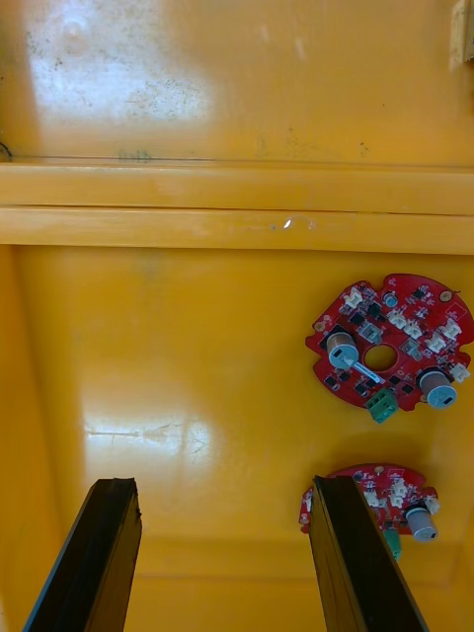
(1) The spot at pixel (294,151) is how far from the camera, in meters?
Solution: Estimated at 0.200 meters.
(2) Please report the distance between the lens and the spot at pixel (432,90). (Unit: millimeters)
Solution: The spot at pixel (432,90) sits about 190 millimeters away.
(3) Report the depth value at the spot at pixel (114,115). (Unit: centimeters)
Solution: Estimated at 19.7 centimeters.
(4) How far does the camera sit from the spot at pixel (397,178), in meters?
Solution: Estimated at 0.146 meters.
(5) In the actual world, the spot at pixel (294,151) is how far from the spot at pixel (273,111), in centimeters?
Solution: It comes to 2.3 centimeters.
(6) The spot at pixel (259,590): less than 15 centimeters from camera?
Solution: Nope.
